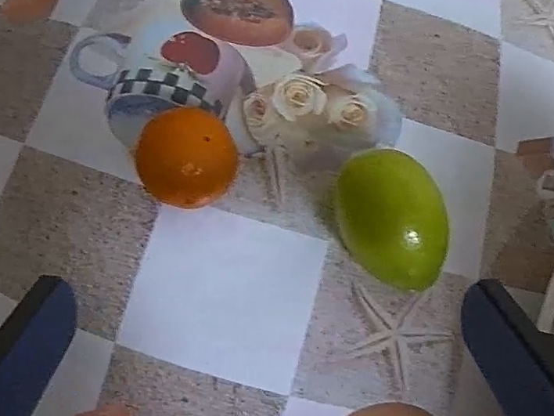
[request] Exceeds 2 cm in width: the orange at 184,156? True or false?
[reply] true
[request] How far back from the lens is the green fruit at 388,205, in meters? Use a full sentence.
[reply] Along the camera's viewing axis, the green fruit at 388,205 is 0.156 m out.
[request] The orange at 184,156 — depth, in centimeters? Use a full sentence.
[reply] The orange at 184,156 has a depth from the camera of 16.2 cm.
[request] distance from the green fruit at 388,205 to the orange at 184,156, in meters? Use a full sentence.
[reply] The segment joining the green fruit at 388,205 and the orange at 184,156 has a length of 0.071 m.
